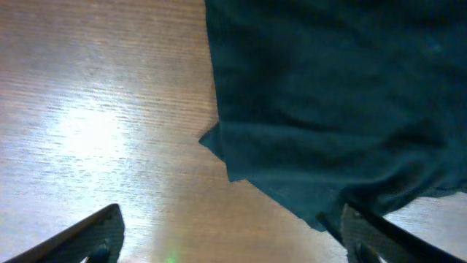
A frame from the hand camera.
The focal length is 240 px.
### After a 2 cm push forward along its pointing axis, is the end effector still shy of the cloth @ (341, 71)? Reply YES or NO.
YES

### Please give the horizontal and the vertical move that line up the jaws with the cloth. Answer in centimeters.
right: 5.3; up: 4.8

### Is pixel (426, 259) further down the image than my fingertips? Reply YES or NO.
YES

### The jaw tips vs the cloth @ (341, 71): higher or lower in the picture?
lower

